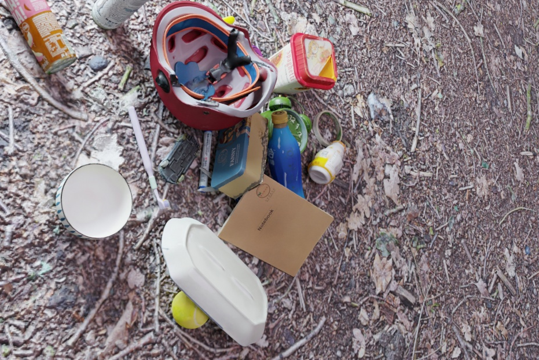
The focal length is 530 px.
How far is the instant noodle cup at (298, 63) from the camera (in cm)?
113.1
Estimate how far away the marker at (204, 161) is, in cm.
100.7
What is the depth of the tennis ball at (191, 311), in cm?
89.1
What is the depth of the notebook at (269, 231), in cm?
102.9
